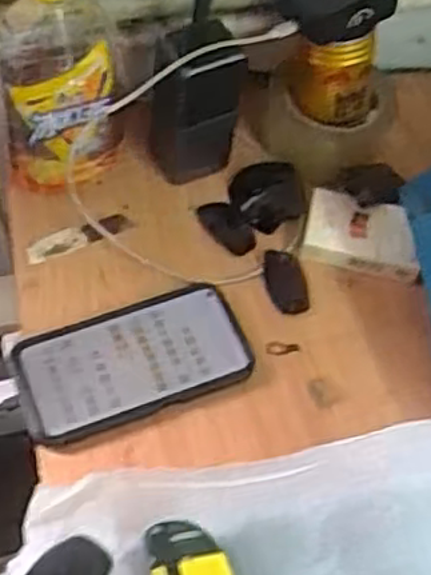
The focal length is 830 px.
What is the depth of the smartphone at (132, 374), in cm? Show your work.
Edges: (19, 401), (242, 330)
Physical span parallel to the image plane ~ 16.5 cm
Span in pixels = sqrt((242 - 19)**2 + (401 - 330)**2) = 234 px
Distance = focal length * physical span / span in pixels = 830 * 16.5 / 234 = 58.5 cm
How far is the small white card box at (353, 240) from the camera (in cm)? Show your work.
Edges: (301, 242), (420, 269)
Physical span parallel to the image plane ~ 9.4 cm
Span in pixels = sqrt((420 - 301)**2 + (269 - 242)**2) = 122 px
Distance = focal length * physical span / span in pixels = 830 * 9.4 / 122 = 64.0 cm
